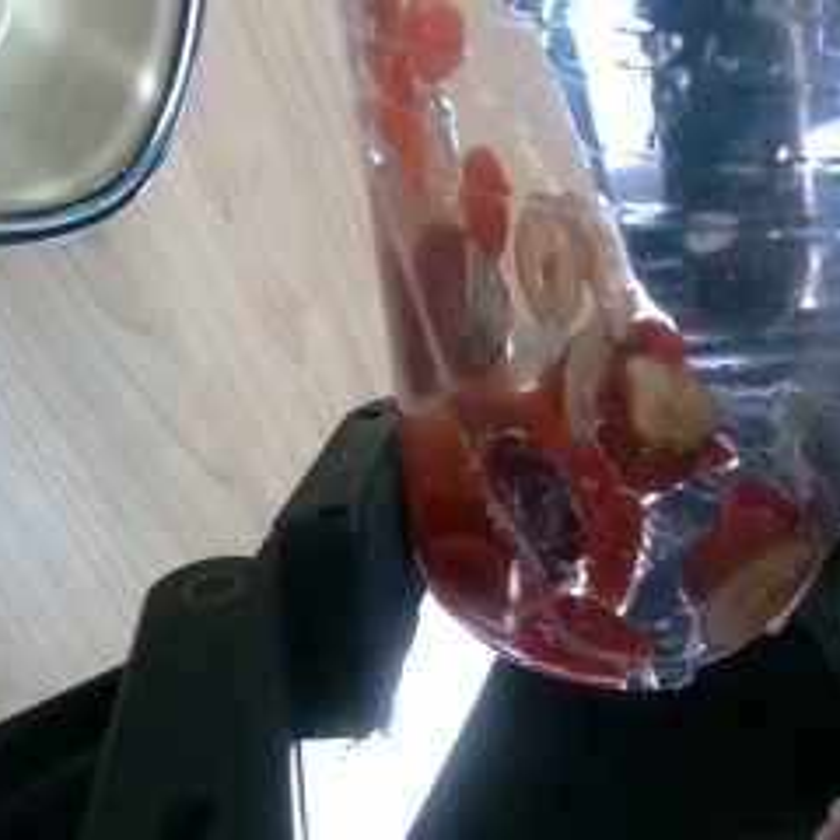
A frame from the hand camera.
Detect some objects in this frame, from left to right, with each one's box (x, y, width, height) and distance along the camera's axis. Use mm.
red dried fruit slice: [406, 476, 91, 66], 103 mm
red dried fruit slice: [420, 536, 98, 90], 102 mm
red dried fruit slice: [514, 388, 60, 78], 90 mm
red dried fruit slice: [556, 595, 98, 67], 101 mm
red dried fruit slice: [567, 444, 77, 162], 94 mm
red dried fruit slice: [595, 350, 126, 144], 89 mm
red dried fruit slice: [626, 318, 64, 46], 85 mm
red dried fruit slice: [679, 508, 137, 143], 98 mm
red dried fruit slice: [721, 480, 84, 52], 94 mm

